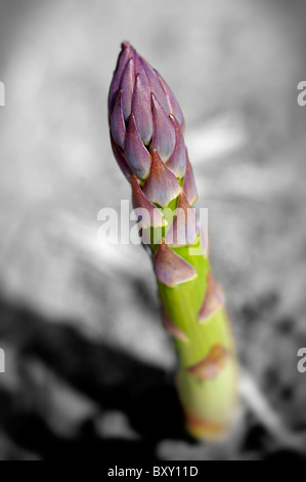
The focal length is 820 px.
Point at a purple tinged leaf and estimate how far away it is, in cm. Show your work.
Pixel: (142, 111)
Edge pixels: (137, 75), (146, 144)
Size in pixels = sqrt((146 - 137)^2 + (144 - 75)^2) = 70 px
Real size: about 1.6 cm
Distance from the camera = focal length * real size / size in pixels = 820 * 1.6 / 70 = 18.7 cm
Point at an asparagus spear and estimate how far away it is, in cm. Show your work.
Pixel: (173, 239)
Edge pixels: (127, 42), (222, 433)
Size in pixels = sqrt((222 - 127)^2 + (433 - 42)^2) = 402 px
Real size: about 9.6 cm
Distance from the camera = focal length * real size / size in pixels = 820 * 9.6 / 402 = 19.6 cm
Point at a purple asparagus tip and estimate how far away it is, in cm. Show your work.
Pixel: (145, 121)
Edge pixels: (125, 41), (166, 199)
Size in pixels = sqrt((166 - 125)^2 + (199 - 41)^2) = 163 px
Real size: about 3.7 cm
Distance from the camera = focal length * real size / size in pixels = 820 * 3.7 / 163 = 18.6 cm
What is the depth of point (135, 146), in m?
0.188
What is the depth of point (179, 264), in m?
0.197
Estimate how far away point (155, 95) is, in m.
0.188
